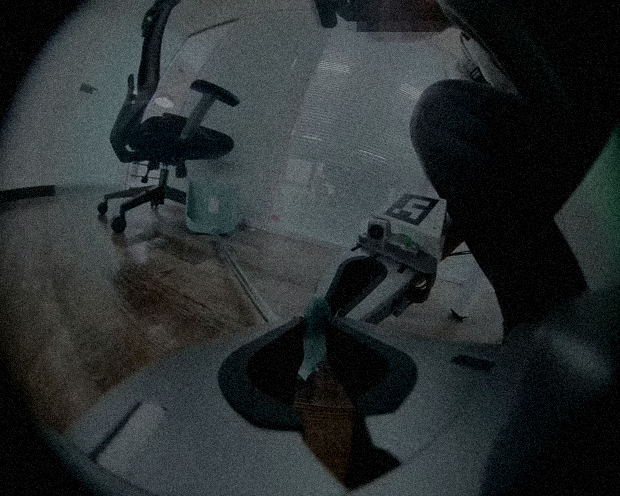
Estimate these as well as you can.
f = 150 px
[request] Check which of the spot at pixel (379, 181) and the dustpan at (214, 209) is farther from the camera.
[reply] the spot at pixel (379, 181)
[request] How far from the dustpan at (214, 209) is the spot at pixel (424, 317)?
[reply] 897 mm
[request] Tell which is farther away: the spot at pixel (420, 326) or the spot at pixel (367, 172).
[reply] the spot at pixel (367, 172)
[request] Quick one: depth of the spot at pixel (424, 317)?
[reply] 346 mm
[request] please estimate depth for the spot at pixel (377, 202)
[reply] 852 mm
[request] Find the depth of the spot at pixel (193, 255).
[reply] 344 mm
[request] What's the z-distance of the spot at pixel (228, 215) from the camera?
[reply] 628 mm
